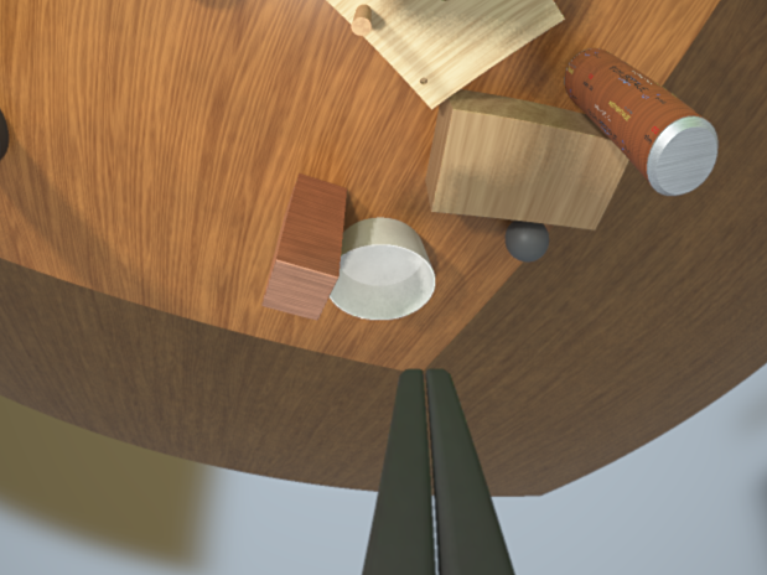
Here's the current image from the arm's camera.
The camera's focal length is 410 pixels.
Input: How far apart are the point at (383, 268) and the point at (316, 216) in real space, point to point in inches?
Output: 4.9
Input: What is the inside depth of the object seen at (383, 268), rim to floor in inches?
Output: 1.6
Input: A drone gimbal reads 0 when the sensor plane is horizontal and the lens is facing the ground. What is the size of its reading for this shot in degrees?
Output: 47
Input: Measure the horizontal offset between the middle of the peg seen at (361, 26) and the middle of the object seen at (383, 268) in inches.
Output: 9.2
